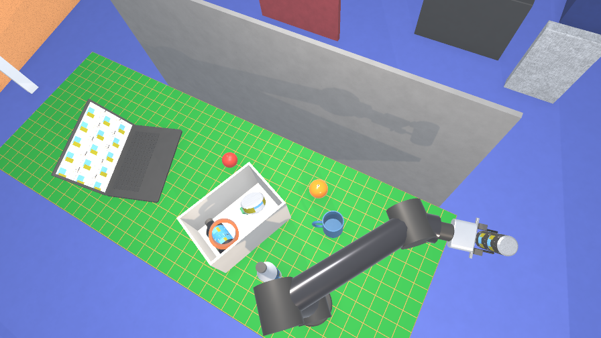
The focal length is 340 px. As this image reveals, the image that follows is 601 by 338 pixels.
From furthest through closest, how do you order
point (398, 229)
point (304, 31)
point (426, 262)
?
point (304, 31) → point (426, 262) → point (398, 229)

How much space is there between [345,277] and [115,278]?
161.6cm

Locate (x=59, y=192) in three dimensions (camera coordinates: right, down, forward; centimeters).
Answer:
(-97.5, 9.4, 138.7)

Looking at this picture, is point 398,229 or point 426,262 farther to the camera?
point 426,262

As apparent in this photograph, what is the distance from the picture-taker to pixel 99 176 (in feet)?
4.38

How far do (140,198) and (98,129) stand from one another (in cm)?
32.1

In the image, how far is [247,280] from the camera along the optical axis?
1184 mm

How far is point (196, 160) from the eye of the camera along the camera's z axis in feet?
4.58

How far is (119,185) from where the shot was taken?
1.36 meters

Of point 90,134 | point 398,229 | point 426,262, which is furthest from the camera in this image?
point 90,134

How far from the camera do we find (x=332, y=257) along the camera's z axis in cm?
88.3

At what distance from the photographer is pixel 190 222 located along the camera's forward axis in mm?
1183

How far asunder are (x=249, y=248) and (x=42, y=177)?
953mm

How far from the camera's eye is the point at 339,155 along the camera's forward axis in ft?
6.14

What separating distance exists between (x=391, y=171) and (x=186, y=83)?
4.357 ft

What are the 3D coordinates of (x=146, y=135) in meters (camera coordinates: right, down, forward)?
(-0.650, -0.140, 1.450)

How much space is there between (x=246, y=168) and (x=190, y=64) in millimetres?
957

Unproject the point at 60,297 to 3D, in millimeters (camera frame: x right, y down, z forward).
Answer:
(-1341, 718, 1919)

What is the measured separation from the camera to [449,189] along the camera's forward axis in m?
1.59

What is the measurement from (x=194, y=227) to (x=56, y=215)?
1.45 m

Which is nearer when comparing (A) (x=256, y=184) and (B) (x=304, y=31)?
(A) (x=256, y=184)

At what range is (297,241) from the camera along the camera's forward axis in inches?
48.27

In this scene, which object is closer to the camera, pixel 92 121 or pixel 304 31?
pixel 92 121
